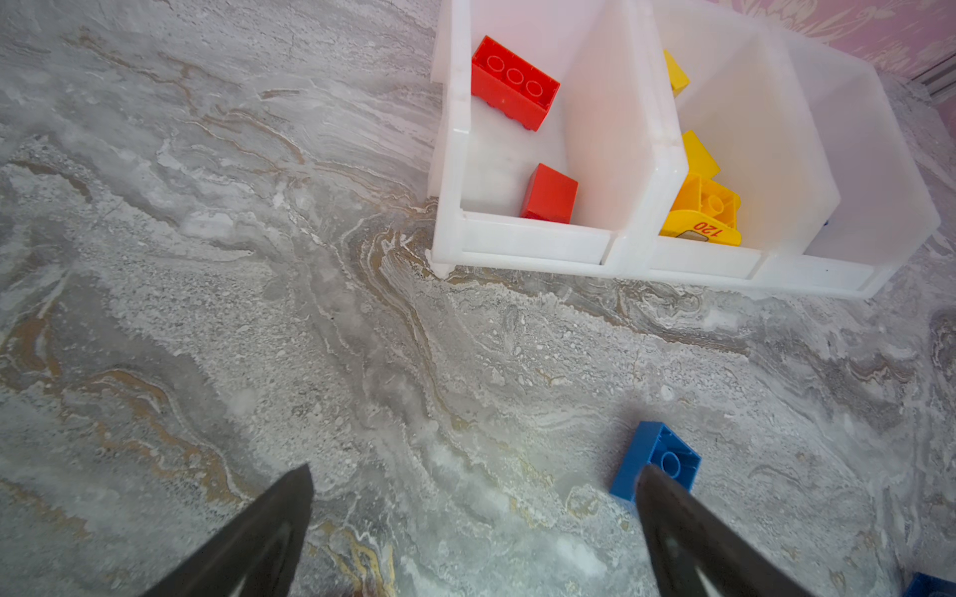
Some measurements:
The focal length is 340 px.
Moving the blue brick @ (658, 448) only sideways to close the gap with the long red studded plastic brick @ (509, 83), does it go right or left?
Left
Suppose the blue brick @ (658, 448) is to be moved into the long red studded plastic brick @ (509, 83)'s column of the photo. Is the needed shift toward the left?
Yes
